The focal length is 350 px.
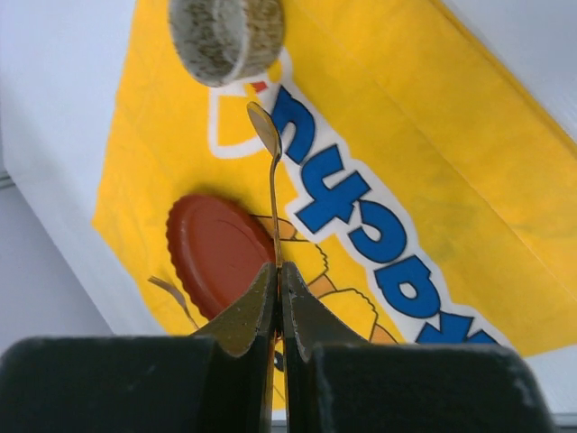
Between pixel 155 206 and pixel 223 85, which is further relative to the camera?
pixel 155 206

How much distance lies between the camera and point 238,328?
0.080 metres

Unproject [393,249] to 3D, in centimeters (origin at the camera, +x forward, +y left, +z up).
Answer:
(23.7, -7.1, -2.0)

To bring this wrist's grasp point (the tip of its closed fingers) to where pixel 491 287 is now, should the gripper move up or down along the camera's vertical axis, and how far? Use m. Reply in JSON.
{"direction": "down", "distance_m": 0.020}

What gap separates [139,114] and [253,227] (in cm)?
18.3

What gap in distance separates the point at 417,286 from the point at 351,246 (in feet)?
0.175

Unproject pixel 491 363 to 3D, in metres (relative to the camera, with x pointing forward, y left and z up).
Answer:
(0.033, -0.019, -0.013)

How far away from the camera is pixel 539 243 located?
181 millimetres

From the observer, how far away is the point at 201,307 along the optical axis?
41.5cm

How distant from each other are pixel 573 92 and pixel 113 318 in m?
0.813

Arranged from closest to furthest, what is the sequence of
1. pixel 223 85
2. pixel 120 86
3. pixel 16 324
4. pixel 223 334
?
pixel 223 334
pixel 223 85
pixel 120 86
pixel 16 324

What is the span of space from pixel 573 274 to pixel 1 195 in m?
1.075

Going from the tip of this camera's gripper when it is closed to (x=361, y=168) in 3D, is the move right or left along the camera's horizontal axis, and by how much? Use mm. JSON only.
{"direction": "right", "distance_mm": 51}

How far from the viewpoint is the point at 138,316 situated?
2.049ft

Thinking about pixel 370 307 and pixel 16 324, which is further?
pixel 16 324

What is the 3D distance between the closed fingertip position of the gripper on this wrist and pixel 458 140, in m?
0.118

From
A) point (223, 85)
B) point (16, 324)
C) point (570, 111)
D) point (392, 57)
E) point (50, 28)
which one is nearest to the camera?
point (570, 111)

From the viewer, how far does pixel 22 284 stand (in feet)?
2.602

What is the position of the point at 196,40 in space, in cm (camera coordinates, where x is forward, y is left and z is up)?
(24.5, 6.5, 12.6)

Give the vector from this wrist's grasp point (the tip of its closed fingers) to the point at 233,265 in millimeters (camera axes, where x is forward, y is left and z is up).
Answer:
(217, 53, -28)

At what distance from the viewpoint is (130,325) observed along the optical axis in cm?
67.9

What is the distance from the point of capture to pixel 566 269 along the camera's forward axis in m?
0.178

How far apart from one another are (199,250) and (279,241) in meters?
0.137

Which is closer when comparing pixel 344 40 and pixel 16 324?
pixel 344 40

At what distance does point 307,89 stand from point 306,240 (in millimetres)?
115

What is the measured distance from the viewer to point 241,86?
0.871ft

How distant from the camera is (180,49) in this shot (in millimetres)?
239
